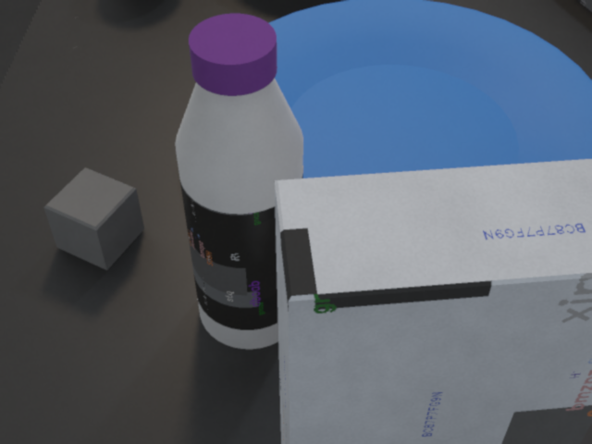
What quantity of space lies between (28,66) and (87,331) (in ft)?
0.713

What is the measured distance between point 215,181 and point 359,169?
0.544 feet

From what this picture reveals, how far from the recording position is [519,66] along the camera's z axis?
49.4cm

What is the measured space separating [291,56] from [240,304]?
21.0 centimetres

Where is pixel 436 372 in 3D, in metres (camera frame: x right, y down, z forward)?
(0.036, 0.039, 0.208)

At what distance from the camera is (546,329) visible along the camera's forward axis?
198 mm

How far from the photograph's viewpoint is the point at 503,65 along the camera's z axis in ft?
1.632

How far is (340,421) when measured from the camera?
0.728 feet

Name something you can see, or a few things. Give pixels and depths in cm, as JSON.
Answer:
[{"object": "bottle", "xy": [236, 176], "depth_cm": 29.1}]

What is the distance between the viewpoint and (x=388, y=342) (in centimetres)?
19.6

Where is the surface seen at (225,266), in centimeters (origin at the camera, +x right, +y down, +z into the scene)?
(-2.9, 1.8, 32.8)

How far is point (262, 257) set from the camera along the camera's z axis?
1.064 ft

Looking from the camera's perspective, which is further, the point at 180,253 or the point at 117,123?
the point at 117,123

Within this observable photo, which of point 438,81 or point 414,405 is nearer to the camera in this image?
point 414,405

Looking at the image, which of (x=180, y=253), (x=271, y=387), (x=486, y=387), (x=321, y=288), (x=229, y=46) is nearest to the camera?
(x=321, y=288)

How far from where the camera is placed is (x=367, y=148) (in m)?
0.457

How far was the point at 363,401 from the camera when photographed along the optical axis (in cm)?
21.5

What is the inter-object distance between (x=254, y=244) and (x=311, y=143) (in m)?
0.154
